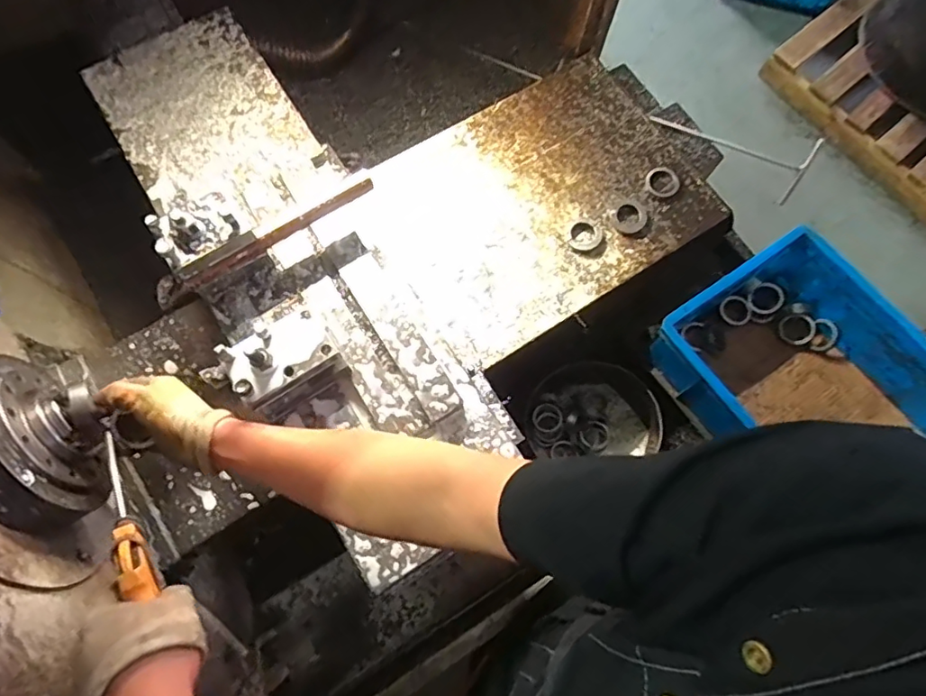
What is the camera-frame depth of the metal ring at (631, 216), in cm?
72.8
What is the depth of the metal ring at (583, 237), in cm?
72.7
